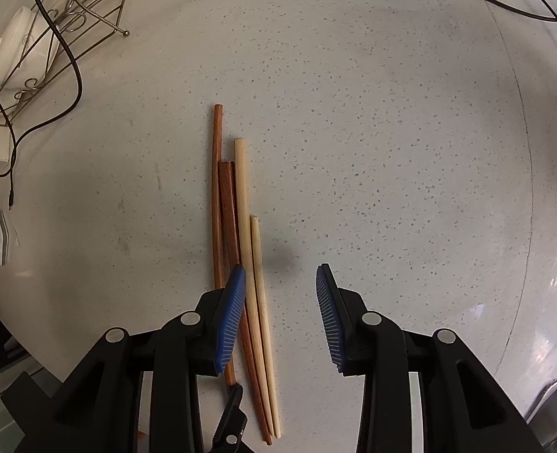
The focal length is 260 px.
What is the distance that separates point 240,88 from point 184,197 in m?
0.077

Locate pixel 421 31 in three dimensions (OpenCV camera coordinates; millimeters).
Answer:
(91, -121, 106)

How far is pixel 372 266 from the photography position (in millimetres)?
139

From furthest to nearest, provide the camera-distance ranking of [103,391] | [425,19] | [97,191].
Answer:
[97,191] → [425,19] → [103,391]

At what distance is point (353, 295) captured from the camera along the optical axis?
3.69 inches

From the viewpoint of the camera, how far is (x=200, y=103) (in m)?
0.144

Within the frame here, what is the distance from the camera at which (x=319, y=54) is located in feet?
0.407

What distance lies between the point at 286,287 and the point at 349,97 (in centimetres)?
11.7

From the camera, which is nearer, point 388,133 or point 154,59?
point 388,133

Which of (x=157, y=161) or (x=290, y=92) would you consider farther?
(x=157, y=161)

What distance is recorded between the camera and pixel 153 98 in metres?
0.150

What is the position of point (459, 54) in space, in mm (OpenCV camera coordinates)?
(116, -106, 103)

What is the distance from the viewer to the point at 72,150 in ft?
0.579

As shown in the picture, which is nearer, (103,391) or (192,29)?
(103,391)

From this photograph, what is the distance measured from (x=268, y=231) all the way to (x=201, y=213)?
0.045 metres

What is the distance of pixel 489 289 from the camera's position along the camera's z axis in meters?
0.124

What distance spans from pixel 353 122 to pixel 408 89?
0.132 feet

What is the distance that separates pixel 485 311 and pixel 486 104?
0.137m

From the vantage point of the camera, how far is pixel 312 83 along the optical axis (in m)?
0.128

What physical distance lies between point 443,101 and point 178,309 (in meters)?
0.225

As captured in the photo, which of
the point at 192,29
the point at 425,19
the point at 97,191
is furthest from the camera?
the point at 97,191

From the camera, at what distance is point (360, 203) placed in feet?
0.441

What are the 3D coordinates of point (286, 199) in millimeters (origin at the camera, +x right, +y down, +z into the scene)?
(4, -15, 143)
